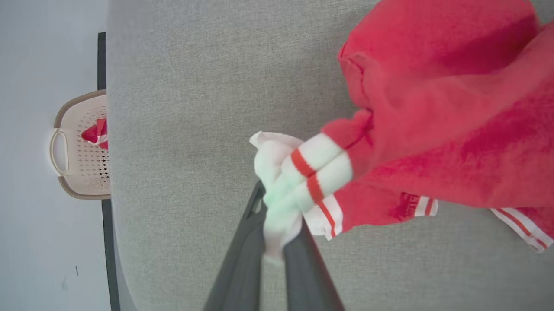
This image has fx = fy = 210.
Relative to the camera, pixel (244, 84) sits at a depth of 22 centimetres.
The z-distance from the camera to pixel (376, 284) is 19 centimetres.
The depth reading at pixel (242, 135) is 21 centimetres.
